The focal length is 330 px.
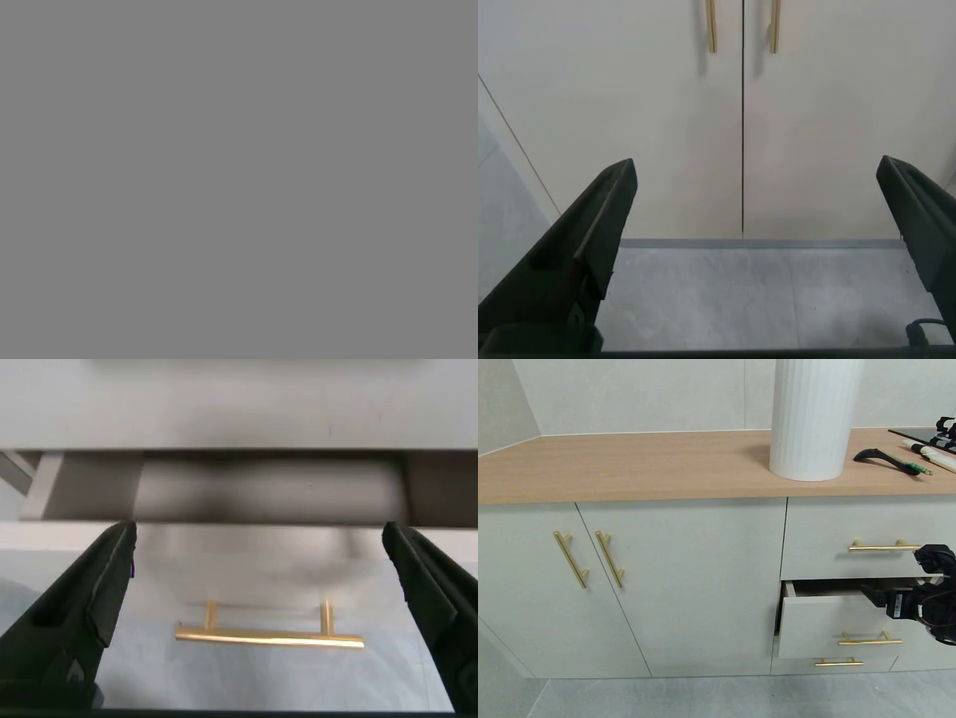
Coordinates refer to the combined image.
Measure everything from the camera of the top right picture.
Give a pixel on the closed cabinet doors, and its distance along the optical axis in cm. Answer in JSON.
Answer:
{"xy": [743, 110], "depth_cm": 50.6}

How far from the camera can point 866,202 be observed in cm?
63.7

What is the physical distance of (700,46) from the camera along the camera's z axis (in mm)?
438

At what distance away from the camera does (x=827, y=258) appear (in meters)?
0.792

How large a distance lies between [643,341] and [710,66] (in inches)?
22.60

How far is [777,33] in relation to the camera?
0.402 meters

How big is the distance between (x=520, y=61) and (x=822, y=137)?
0.460m

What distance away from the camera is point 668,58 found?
0.452m

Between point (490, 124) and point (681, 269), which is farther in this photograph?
point (681, 269)

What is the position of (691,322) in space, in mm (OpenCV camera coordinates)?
(-55, 313, 714)

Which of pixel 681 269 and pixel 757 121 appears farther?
pixel 681 269

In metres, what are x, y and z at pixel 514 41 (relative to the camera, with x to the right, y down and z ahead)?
(-0.265, -0.181, 0.442)

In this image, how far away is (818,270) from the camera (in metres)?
0.772

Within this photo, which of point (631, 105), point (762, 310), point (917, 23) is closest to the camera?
point (917, 23)

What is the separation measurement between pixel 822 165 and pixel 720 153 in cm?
18.5

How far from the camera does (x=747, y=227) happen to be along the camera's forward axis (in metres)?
0.703

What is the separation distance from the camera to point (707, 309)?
730mm

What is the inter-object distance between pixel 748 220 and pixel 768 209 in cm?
5.3
